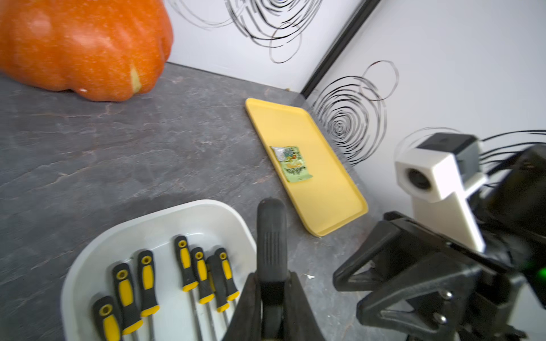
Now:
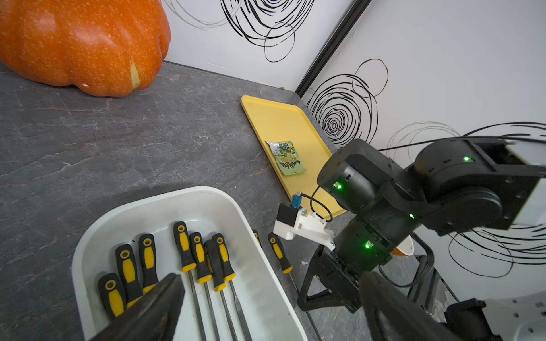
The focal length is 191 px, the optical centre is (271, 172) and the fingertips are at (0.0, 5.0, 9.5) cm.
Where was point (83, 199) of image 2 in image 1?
[79, 213]
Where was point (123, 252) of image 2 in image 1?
[120, 272]
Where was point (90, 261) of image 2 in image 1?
[84, 285]
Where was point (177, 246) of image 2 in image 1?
[178, 262]
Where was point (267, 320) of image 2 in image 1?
out of view
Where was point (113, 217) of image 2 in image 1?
[109, 237]
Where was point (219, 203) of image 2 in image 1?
[223, 216]
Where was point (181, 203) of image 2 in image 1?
[182, 217]
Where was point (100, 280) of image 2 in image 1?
[95, 304]
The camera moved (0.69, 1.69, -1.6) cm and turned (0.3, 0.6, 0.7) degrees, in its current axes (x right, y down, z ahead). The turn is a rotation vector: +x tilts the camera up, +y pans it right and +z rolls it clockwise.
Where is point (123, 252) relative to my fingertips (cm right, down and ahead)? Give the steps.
Match in image 1: (120, 272)
Lens distortion: small
Without the rotation = (120, 272) rotated by (-0.3, -0.6, -0.7) degrees = (118, 276)
Parallax in y = 276 − 252 = 24 px
Pixels from centre = 276 − 172 = 104 px
Depth = (focal length × move down − pixels from centre × move ahead) ÷ parallax = (191 × 1.69 − 104 × (-1.6)) ÷ 24 = (322.79 − (-166.4)) ÷ 24 = 489.19 ÷ 24 = 20.4 cm
Right of the camera ≈ -15.8 cm
Down from the camera ≈ 8.0 cm
Offset = (right, down, depth) − fingertips = (-15.8, 8.0, 20.4) − (0.0, 5.0, 9.5) = (-15.8, 3.0, 10.9) cm
If I closed now, would that point be between the fingertips? no
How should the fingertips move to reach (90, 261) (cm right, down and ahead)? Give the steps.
Match in image 1: (84, 285)
Lens distortion: small
Without the rotation = (84, 285) rotated by (-0.3, -0.6, -0.7) degrees = (81, 290)
Parallax in y = 290 − 261 = 29 px
Pixels from centre = 290 − 172 = 118 px
Depth = (focal length × move down − pixels from centre × move ahead) ÷ parallax = (191 × 1.69 − 118 × (-1.6)) ÷ 29 = (322.79 − (-188.8)) ÷ 29 = 511.59 ÷ 29 = 17.6 cm
Right of the camera ≈ -16.7 cm
Down from the camera ≈ 7.7 cm
Offset = (right, down, depth) − fingertips = (-16.7, 7.7, 17.6) − (0.0, 5.0, 9.5) = (-16.7, 2.7, 8.1) cm
If I closed now, would that point be between the fingertips? no
